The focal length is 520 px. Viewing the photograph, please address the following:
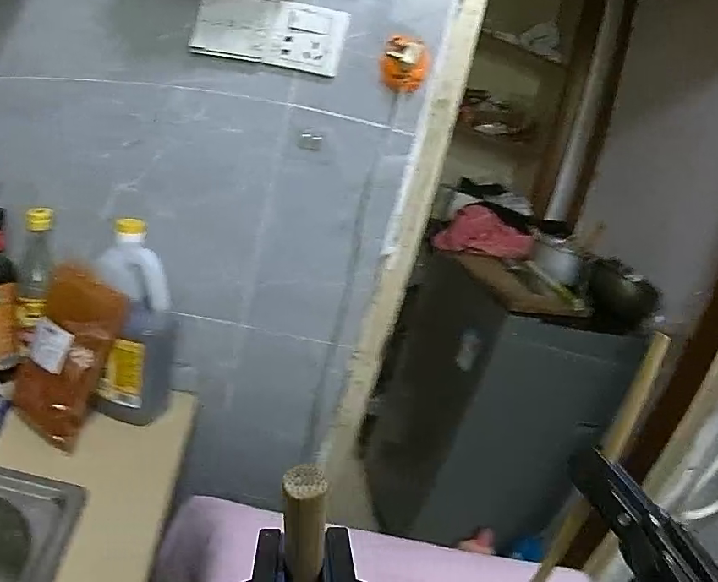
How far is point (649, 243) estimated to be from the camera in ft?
4.38

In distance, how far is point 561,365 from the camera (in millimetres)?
1182

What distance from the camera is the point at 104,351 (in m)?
0.53

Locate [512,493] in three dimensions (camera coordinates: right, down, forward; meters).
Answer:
(0.436, 0.534, 1.306)

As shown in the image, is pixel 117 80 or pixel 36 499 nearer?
pixel 36 499

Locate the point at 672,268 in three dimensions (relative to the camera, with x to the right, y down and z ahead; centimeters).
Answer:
(83.4, -10.8, 121.0)

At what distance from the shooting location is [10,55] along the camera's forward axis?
50.8cm

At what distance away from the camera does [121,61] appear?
0.54 m

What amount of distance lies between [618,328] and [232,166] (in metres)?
1.06

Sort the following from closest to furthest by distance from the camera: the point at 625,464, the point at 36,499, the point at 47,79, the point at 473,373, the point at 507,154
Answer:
the point at 36,499 → the point at 47,79 → the point at 625,464 → the point at 473,373 → the point at 507,154

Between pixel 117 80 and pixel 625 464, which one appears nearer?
pixel 117 80

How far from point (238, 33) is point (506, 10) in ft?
5.30

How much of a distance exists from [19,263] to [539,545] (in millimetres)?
1385

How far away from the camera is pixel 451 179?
196.5 centimetres

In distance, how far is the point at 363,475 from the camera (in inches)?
69.02

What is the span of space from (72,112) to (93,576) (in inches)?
20.98

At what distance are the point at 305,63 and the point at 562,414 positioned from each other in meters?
1.05

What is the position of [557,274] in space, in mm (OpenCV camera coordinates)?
(556, -68, 1391)

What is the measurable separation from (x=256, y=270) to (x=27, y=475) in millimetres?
373

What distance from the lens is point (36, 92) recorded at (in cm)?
53.3

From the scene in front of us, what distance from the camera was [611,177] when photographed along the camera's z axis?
160.2 centimetres

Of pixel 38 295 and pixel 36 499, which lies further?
pixel 38 295

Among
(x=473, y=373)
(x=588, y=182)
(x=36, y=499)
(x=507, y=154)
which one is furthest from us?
(x=507, y=154)
